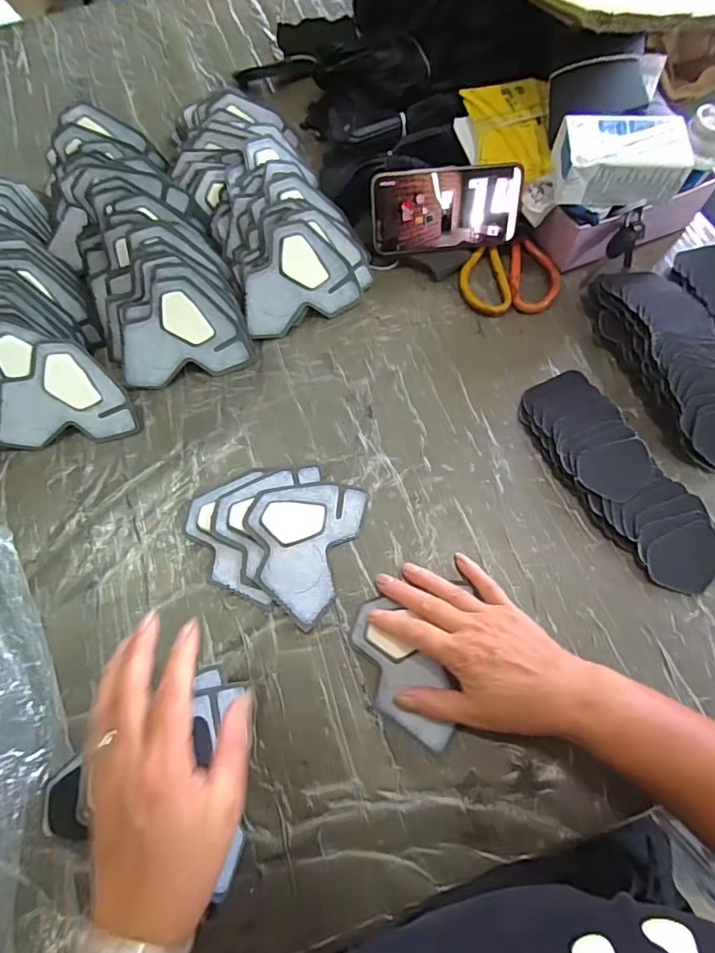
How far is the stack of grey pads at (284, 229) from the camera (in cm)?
54.7
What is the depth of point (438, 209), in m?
0.507
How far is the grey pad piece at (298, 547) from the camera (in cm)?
42.6
